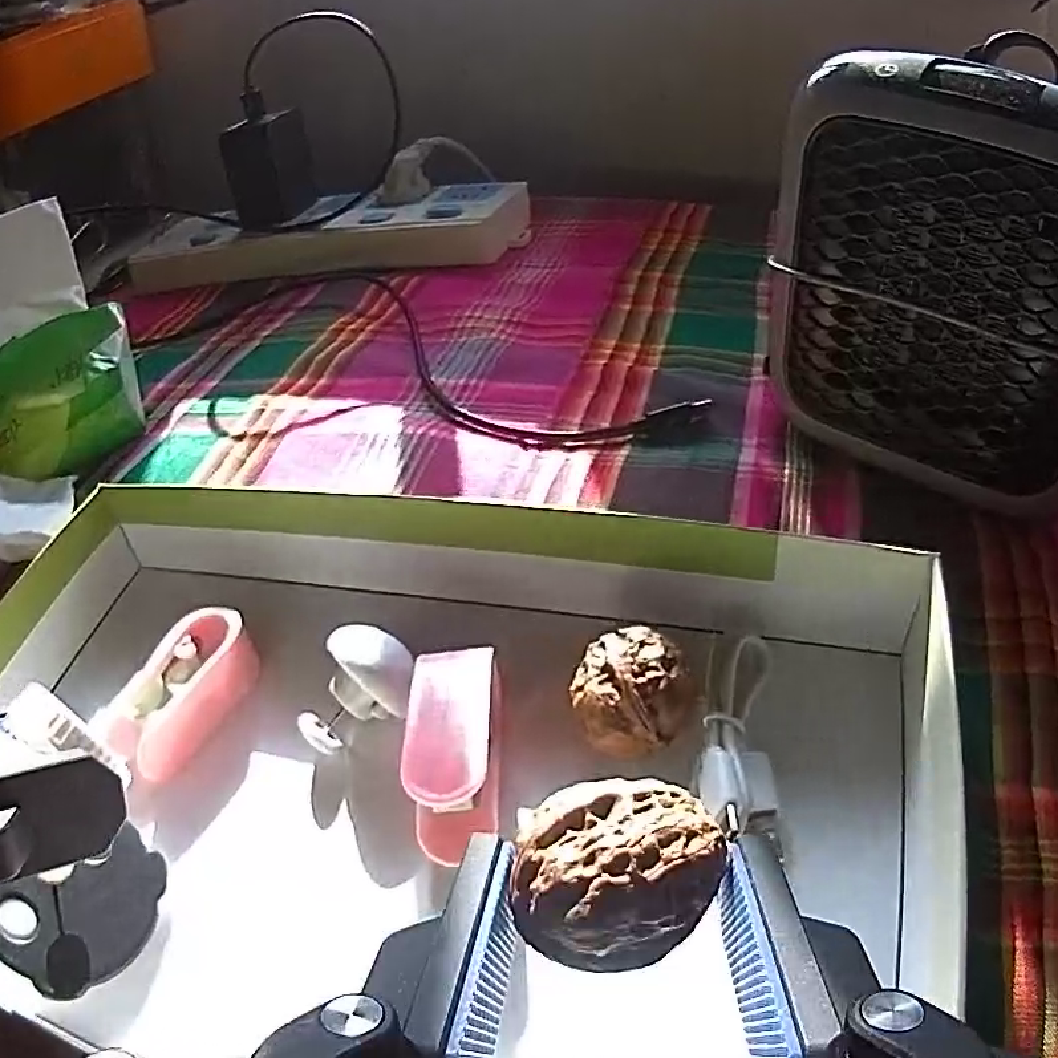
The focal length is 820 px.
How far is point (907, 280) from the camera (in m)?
0.20
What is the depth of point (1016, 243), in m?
0.17
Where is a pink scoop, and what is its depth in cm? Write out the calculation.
Pixel: (450, 729)
Edge pixels: (449, 652), (449, 864)
Span in pixels = 864 − 652 = 212 px
Real span ≈ 4.6 cm
Depth = focal length × real span ÷ span in pixels = 820 × 4.6 ÷ 212 = 17.8 cm
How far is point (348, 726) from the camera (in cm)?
19.3
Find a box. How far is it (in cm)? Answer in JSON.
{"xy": [295, 862], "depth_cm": 16.9}
